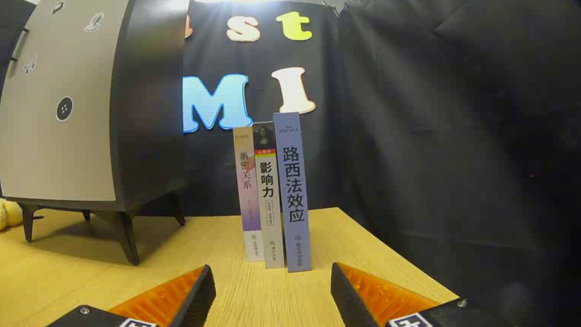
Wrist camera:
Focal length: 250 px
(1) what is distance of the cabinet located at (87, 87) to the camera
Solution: 269 mm
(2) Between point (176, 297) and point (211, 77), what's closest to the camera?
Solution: point (176, 297)
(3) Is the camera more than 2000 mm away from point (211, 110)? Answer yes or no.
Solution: no
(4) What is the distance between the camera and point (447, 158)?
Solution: 638 mm
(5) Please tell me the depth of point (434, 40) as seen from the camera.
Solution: 634 mm
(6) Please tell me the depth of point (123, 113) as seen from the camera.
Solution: 313 mm
